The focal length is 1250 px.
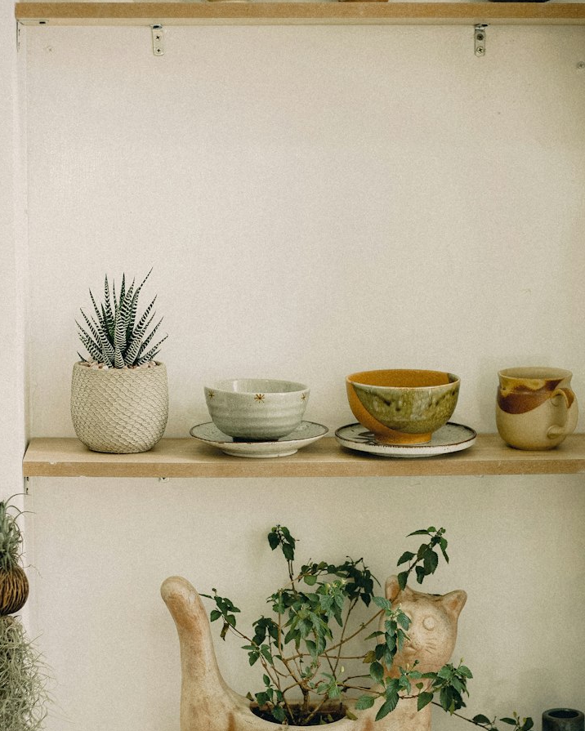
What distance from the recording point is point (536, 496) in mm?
2254

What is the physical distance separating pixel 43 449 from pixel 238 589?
1.43ft

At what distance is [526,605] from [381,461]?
18.5 inches

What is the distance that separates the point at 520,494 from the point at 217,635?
0.60m

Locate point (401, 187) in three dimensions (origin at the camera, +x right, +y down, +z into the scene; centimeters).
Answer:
(19, -31, 221)

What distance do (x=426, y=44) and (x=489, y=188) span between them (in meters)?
0.27

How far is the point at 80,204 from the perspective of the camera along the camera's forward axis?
2.19 meters

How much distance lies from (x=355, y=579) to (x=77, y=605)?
19.7 inches

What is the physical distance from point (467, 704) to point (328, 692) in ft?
1.24

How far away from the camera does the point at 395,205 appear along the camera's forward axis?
7.25 ft

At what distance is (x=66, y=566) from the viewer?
222 cm

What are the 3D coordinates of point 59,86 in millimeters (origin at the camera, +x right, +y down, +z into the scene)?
(-399, -477, 2165)

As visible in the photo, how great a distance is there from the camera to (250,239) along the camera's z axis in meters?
2.20

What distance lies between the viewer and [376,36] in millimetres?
2175

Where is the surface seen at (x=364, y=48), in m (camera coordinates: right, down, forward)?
(0.12, -0.55, 2.18)

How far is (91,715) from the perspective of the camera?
2.24m

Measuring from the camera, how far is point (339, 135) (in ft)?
7.19

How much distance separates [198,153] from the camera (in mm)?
2186
